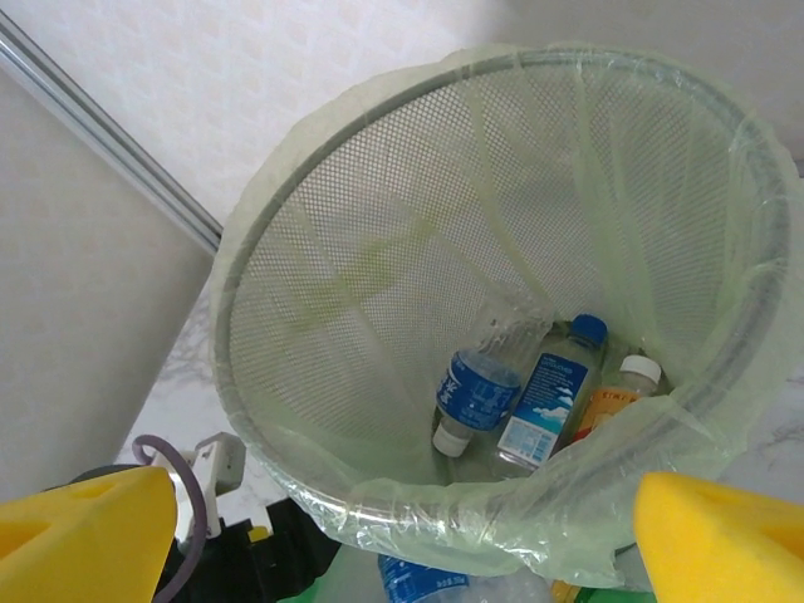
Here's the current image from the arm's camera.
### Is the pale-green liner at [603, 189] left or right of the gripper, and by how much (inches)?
About 4.9 in to the right, I think.

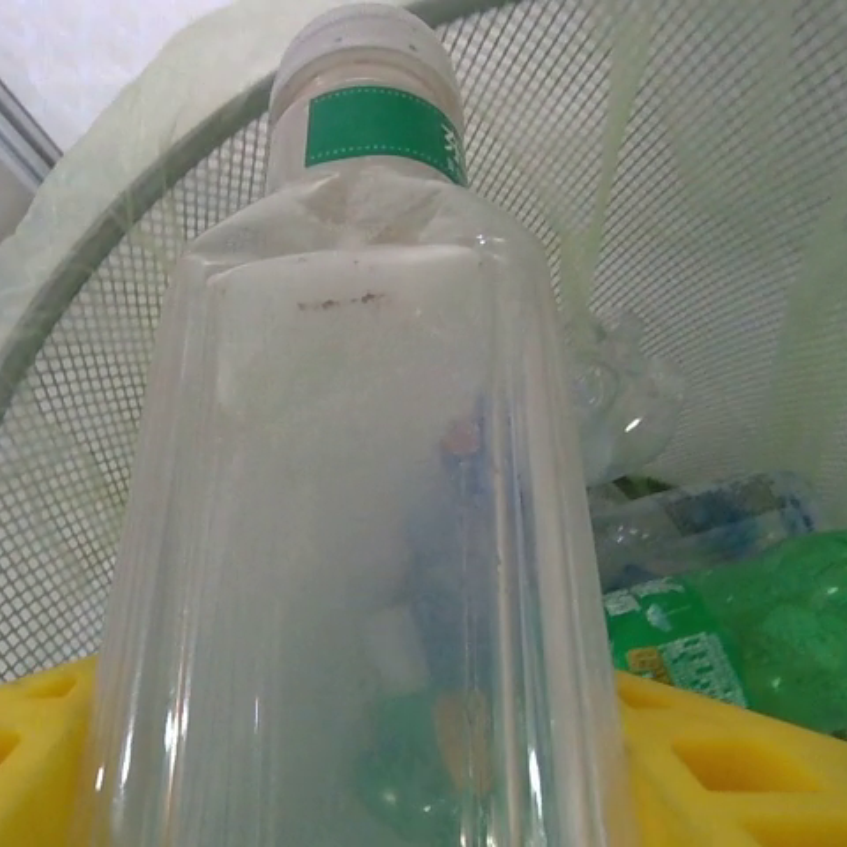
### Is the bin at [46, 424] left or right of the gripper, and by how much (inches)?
About 3.1 in to the left, I think.

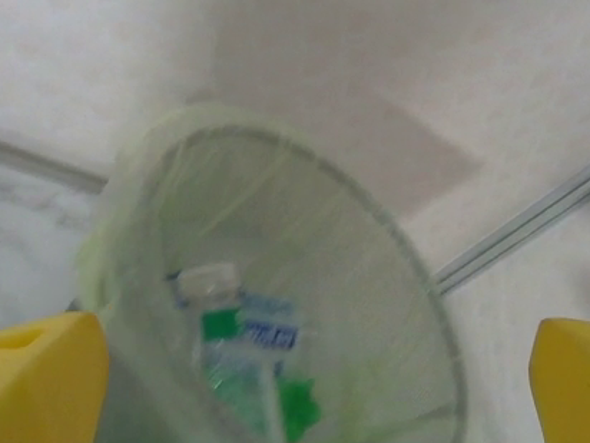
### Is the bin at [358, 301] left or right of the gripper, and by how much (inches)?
About 1.3 in to the right, I think.

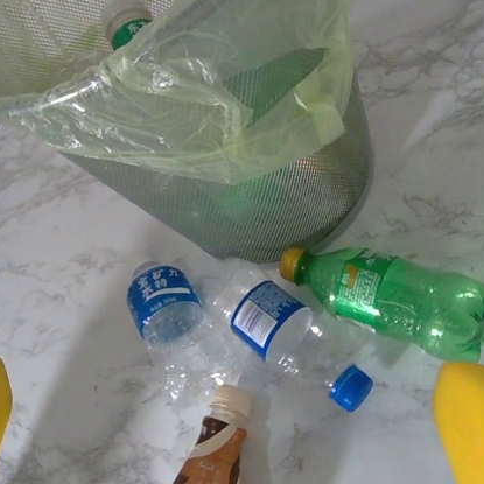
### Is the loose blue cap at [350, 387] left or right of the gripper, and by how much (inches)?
About 3.6 in to the right, I think.

